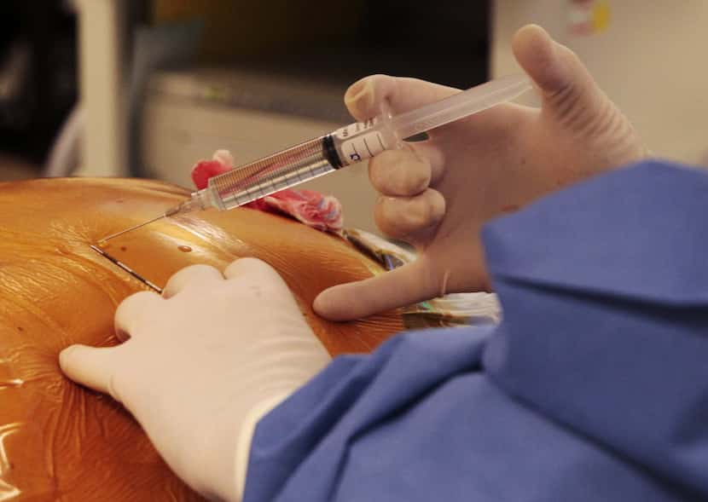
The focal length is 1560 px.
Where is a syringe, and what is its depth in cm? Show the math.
Location: (342, 147)
Endpoints: (107, 239), (530, 82)
Size in pixels = √((530 − 107)² + (239 − 82)²) = 451 px
Physical size ≈ 19.1 cm
Depth = focal length × physical size / size in pixels = 1560 × 19.1 / 451 = 66.1 cm
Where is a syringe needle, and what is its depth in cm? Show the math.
Location: (130, 228)
Endpoints: (98, 241), (165, 215)
Size in pixels = √((165 − 98)² + (241 − 215)²) = 72 px
Physical size ≈ 3.2 cm
Depth = focal length × physical size / size in pixels = 1560 × 3.2 / 72 = 69.3 cm
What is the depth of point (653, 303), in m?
0.46
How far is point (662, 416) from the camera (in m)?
0.46
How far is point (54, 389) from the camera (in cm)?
61.1
